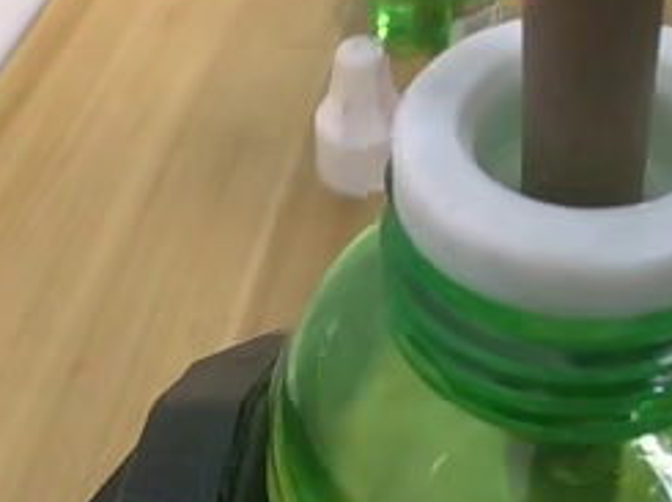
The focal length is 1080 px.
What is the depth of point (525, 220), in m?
0.060
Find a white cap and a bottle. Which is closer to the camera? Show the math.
White cap: pixel (355, 116), depth ≈ 27.2 cm
Bottle: pixel (574, 448), depth ≈ 6.5 cm
Compare the depths: 6.5 < 27.2
Closer: bottle
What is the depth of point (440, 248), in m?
0.062
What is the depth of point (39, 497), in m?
0.217
